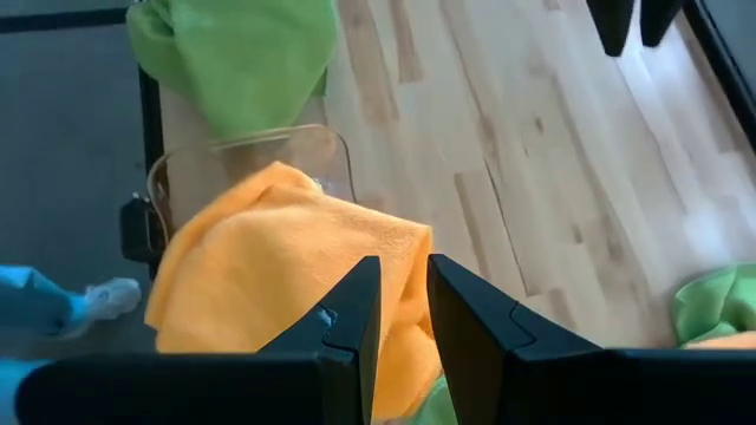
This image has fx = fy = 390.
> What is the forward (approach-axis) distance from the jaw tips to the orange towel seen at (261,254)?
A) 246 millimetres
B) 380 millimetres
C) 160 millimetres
C
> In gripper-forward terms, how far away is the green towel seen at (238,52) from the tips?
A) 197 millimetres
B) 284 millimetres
B
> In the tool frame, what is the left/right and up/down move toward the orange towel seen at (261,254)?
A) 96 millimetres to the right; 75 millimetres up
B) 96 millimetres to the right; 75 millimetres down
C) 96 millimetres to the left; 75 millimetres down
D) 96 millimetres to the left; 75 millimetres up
C
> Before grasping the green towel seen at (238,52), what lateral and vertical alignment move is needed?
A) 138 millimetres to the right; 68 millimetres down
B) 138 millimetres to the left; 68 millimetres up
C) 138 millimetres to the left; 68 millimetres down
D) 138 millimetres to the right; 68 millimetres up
B
